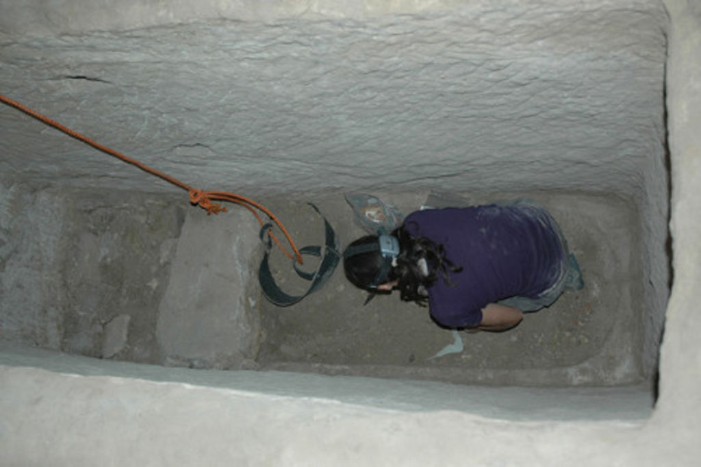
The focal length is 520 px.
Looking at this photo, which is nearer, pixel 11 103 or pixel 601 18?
pixel 601 18

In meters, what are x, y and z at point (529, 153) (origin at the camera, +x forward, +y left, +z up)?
(2.06, -0.71, 0.32)

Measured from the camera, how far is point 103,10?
152cm

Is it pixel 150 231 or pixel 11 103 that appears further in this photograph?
pixel 150 231

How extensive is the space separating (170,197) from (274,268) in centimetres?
67

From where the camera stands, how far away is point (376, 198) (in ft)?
8.48

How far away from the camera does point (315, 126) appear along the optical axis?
196cm

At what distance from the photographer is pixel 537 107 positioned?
1750 mm

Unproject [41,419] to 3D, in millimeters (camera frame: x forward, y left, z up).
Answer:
(1575, 939, -565)

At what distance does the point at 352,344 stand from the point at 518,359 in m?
0.81

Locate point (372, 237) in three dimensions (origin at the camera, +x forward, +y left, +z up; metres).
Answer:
(2.07, -0.09, -0.02)

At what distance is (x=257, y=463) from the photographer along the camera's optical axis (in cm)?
138

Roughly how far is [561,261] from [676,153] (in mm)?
835

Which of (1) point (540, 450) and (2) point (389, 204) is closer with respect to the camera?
(1) point (540, 450)

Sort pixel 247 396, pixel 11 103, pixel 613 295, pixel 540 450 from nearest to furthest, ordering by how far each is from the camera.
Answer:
pixel 540 450
pixel 247 396
pixel 11 103
pixel 613 295

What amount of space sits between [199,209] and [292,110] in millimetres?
1124

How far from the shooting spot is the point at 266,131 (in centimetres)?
203

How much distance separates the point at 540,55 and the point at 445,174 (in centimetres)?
85

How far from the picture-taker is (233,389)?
60.7 inches

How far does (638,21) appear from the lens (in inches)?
53.0

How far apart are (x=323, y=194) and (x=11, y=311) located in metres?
1.64

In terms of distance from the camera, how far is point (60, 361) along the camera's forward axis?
1941 mm

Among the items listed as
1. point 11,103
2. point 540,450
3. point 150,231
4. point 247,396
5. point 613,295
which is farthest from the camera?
point 150,231
